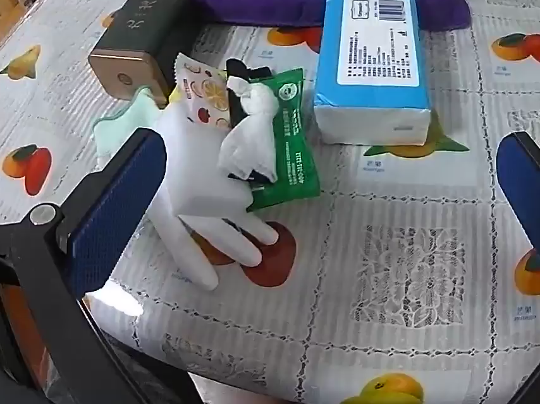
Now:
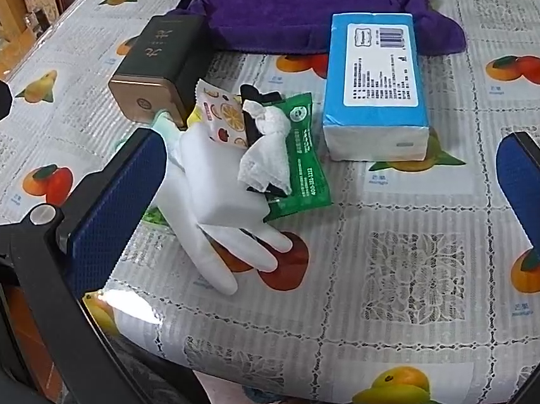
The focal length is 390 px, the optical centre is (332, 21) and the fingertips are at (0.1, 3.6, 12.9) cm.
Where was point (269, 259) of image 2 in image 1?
[253, 252]
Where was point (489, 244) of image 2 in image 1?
[492, 241]
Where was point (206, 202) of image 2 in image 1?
[185, 190]
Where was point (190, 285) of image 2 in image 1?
[167, 278]
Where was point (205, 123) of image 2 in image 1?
[183, 102]
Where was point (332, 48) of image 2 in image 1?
[327, 21]
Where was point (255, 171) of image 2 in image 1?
[237, 156]
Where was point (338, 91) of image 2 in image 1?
[332, 68]
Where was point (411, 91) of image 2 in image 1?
[412, 70]
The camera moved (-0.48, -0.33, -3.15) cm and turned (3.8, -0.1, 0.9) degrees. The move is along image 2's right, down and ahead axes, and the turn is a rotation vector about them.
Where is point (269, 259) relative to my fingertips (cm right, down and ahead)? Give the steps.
Match in image 1: (253, 252)
Lens distortion: too large to triangulate
Estimated depth ≈ 25.3 cm
Right of the camera ≈ -4.7 cm
Down from the camera ≈ 18.1 cm
Offset = (right, down, depth) − fingertips = (-4.7, 18.1, 25.3) − (0.1, 3.6, 12.9) = (-4.8, 14.5, 12.4) cm
Between the fingers? no
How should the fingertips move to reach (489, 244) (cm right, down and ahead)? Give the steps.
Match in image 1: (492, 241)
Lens distortion: too large to triangulate
Estimated depth ≈ 25.8 cm
Right of the camera ≈ 12.6 cm
Down from the camera ≈ 18.0 cm
Offset = (right, down, depth) − fingertips = (12.6, 18.0, 25.8) − (0.1, 3.6, 12.9) = (12.5, 14.4, 12.9) cm
Between the fingers? no
